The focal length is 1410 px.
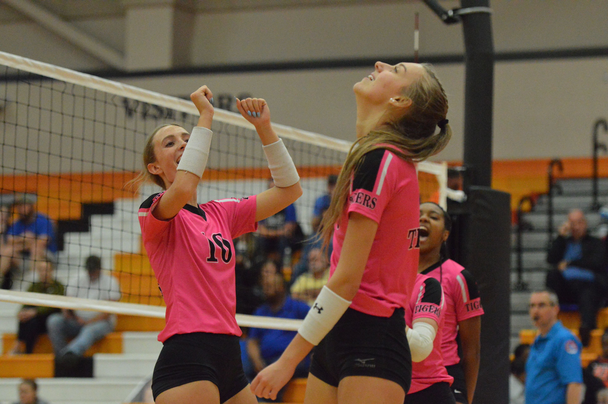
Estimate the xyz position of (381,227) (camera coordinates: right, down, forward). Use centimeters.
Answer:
(24, 8, 437)

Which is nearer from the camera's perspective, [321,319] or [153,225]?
[321,319]

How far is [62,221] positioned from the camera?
69.4 feet

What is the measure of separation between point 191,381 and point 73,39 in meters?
20.9

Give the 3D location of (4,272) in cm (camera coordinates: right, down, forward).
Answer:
(-354, 84, 1666)

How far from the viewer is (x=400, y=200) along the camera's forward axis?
4.40 meters

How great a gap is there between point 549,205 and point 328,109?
221 inches

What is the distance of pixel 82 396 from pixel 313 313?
36.8 feet

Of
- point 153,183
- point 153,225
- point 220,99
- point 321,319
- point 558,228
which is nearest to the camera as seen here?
point 321,319

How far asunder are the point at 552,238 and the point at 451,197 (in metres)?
8.68

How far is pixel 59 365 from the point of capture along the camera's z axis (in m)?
15.4

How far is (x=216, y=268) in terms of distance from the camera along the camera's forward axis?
17.9 ft

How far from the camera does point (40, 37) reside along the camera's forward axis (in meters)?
26.1

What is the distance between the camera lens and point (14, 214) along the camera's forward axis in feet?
62.6

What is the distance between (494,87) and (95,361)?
9.34 metres

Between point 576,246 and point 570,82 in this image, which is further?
point 570,82

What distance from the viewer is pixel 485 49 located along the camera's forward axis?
9680mm

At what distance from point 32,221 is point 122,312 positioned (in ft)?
33.2

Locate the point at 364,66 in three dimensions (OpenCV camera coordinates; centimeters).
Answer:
(97, -219, 2278)

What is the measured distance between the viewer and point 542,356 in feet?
40.4

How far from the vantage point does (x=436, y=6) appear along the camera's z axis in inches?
387

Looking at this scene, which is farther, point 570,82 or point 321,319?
point 570,82

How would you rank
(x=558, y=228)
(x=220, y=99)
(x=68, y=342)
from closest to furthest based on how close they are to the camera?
(x=68, y=342), (x=558, y=228), (x=220, y=99)
